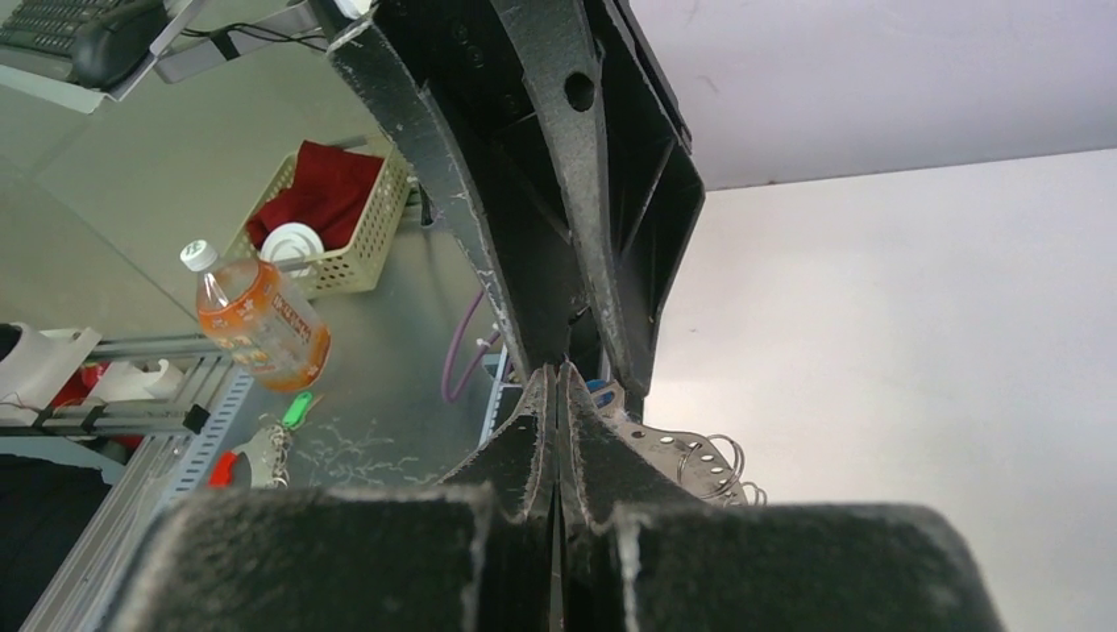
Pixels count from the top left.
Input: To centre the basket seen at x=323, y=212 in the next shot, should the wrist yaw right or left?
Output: left
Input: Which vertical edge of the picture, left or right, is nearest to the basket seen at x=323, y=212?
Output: left
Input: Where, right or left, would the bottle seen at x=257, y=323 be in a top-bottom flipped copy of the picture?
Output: left
